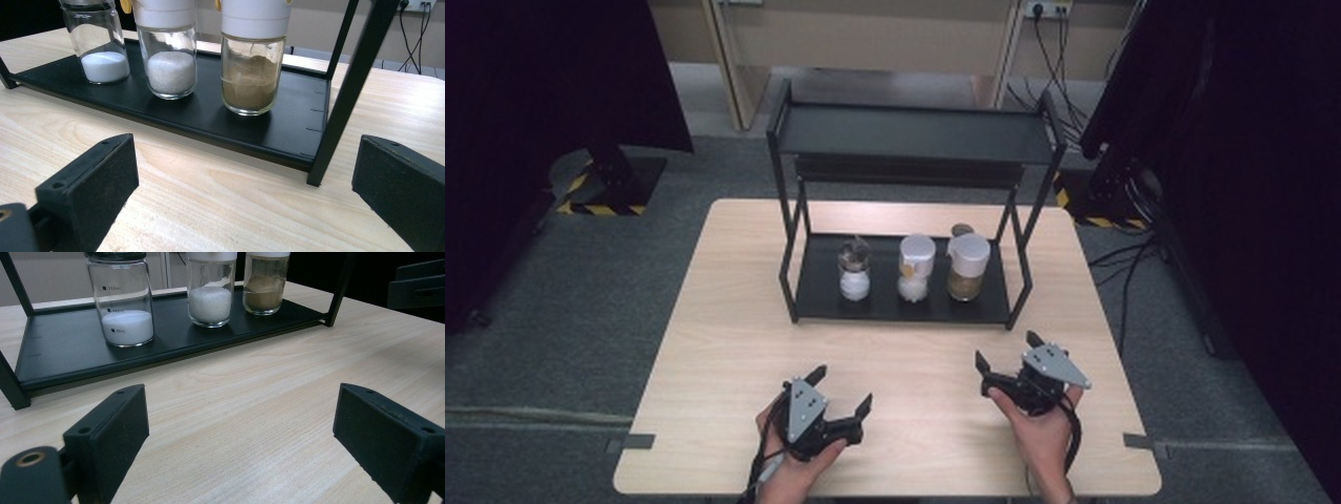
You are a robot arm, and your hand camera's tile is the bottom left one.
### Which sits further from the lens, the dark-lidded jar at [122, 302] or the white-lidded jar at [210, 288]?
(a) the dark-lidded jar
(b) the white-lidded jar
(b) the white-lidded jar

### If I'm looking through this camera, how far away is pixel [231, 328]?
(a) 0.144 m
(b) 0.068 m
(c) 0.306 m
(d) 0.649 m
(c) 0.306 m

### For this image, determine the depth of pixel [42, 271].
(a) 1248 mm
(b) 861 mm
(a) 1248 mm

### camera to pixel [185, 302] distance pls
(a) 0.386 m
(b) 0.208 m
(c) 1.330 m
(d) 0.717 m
(a) 0.386 m

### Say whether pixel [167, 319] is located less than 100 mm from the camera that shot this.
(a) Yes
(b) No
(b) No

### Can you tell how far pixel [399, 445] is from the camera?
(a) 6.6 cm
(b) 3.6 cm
(a) 6.6 cm

